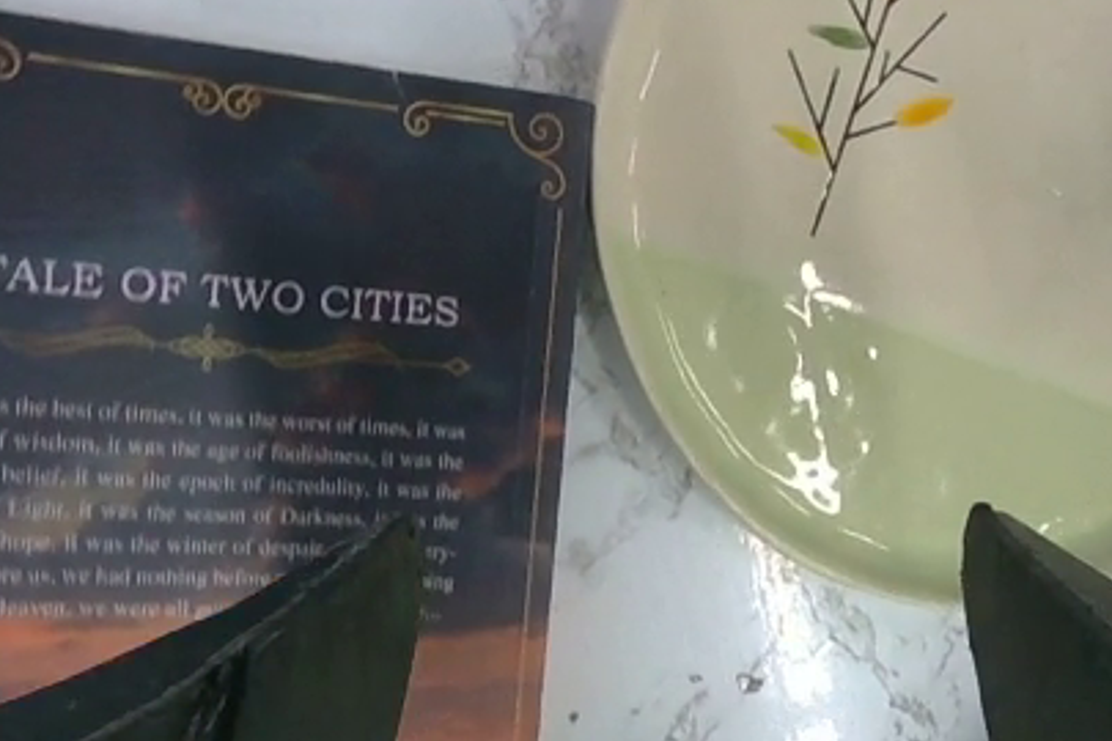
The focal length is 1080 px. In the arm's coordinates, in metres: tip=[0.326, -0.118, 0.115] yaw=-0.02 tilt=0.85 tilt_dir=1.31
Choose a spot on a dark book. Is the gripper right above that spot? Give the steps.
Dark book: at (168, 311)
Spot straight below the gripper: (574, 459)
Offset right in the picture ≈ -0.081 m
Offset up in the picture ≈ 0.033 m
Picture right, in the arm's axes = (cos(yaw), sin(yaw)) = (cos(-0.02), sin(-0.02)) = (1.000, -0.020)
Picture up, in the arm's axes = (-sin(yaw), cos(yaw)) = (0.020, 1.000)
Move = offset right · picture right + offset up · picture up = -0.081 · (1.000, -0.020) + 0.033 · (0.020, 1.000) = (-0.080, 0.035) m
New position = tip + move = (0.326, -0.118) + (-0.080, 0.035) = (0.246, -0.083) m
Distance to move = √((-0.080)² + 0.035²) = 0.087 m
Lined up (within 0.02 m)? 0.087 ≥ 0.02, so no
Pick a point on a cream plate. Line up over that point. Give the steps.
Cream plate: at (978, 160)
Spot straight below the gripper: (574, 459)
Offset right in the picture ≈ 0.100 m
Offset up in the picture ≈ 0.072 m
Picture right, in the arm's axes = (cos(yaw), sin(yaw)) = (cos(-0.02), sin(-0.02)) = (1.000, -0.020)
Picture up, in the arm's axes = (-sin(yaw), cos(yaw)) = (0.020, 1.000)
Move = offset right · picture right + offset up · picture up = 0.100 · (1.000, -0.020) + 0.072 · (0.020, 1.000) = (0.101, 0.070) m
New position = tip + move = (0.326, -0.118) + (0.101, 0.070) = (0.427, -0.048) m
Distance to move = √(0.101² + 0.070²) = 0.123 m
Lined up already (within 0.02 m)? 0.123 ≥ 0.02, so no
